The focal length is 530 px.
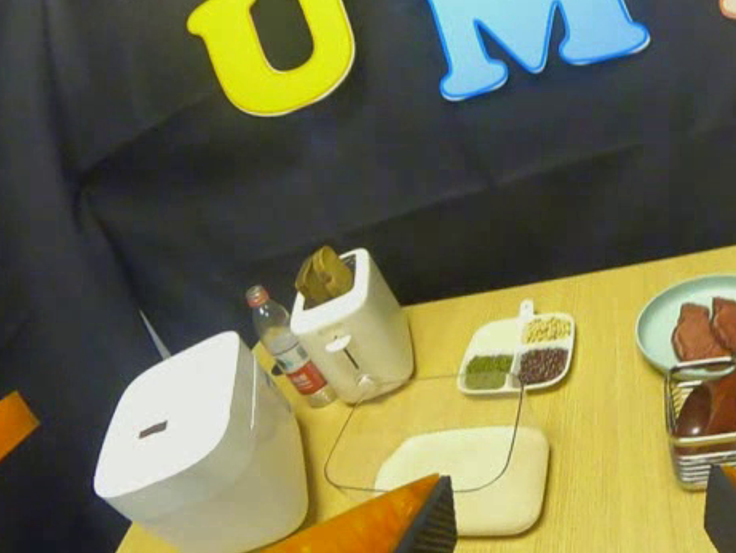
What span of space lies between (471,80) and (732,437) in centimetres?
70.3

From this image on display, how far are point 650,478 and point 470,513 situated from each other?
18.1cm

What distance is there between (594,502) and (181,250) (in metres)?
0.928

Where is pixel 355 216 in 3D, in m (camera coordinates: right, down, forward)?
(-0.027, -0.123, 0.948)

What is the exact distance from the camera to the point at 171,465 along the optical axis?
0.474m

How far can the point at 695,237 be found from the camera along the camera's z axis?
0.749 metres

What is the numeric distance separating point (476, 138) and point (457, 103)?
0.248ft

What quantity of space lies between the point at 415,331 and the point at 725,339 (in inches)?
20.04

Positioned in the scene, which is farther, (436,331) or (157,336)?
(157,336)

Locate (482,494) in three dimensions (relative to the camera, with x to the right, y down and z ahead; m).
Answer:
(0.086, 0.217, 0.406)

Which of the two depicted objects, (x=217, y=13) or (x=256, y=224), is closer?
(x=217, y=13)

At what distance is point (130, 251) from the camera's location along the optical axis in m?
1.055

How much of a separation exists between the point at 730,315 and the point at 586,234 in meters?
0.363

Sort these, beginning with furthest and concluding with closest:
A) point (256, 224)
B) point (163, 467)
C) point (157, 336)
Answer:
point (157, 336), point (256, 224), point (163, 467)

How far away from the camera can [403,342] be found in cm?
76.6

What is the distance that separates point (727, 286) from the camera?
0.550 meters

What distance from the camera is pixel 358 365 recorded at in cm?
70.3

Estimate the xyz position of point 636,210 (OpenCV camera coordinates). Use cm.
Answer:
(44.7, -13.1, 77.2)

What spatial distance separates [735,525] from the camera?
0.092 meters

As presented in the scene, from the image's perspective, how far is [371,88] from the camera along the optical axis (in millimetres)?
828

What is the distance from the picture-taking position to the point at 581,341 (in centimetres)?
63.7

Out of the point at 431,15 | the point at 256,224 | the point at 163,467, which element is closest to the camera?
the point at 163,467

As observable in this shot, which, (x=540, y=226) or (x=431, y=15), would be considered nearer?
(x=431, y=15)
